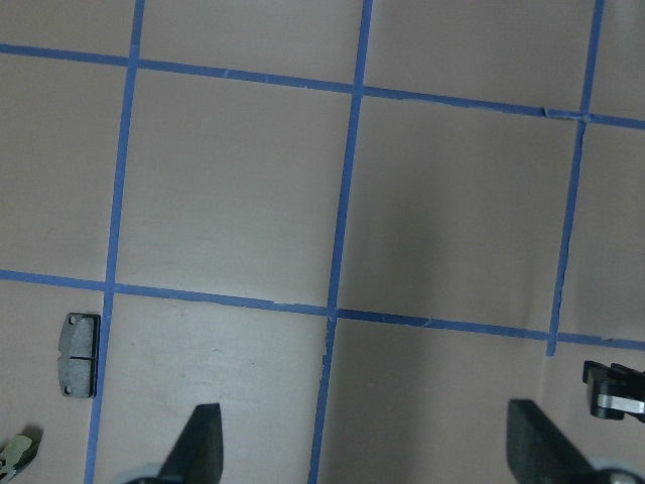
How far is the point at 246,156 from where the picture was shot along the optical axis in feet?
1.634

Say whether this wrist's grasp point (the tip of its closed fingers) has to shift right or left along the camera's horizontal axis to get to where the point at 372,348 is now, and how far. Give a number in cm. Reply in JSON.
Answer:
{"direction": "right", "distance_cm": 3.9}

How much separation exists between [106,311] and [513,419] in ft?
1.518

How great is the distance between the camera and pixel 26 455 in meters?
0.485

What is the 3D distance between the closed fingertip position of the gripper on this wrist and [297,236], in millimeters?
350

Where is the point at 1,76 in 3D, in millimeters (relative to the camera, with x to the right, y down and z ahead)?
(-342, -177, 491)

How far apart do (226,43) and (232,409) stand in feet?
1.283

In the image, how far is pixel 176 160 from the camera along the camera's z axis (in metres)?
0.497

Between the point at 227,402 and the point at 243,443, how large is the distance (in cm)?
4.7

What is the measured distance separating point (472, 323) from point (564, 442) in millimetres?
403

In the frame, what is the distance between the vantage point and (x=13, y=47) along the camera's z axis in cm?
49.0

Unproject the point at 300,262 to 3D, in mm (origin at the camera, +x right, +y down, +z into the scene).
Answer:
(-26, 20, 502)

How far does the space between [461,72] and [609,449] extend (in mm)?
444

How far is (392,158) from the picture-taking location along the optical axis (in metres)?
0.501

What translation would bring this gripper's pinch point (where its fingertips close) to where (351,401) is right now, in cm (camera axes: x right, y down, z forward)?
(1.6, 11.4, 34.7)

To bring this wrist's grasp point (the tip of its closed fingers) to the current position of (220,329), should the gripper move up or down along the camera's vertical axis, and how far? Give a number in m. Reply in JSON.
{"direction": "down", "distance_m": 0.034}

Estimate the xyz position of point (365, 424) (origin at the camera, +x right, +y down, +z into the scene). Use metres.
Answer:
(0.044, 0.196, 0.508)

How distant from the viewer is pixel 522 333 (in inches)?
20.02

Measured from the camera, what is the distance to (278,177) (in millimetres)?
499

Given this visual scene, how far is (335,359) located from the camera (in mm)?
506

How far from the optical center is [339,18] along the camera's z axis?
0.496 m

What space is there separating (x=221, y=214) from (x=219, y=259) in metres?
0.049
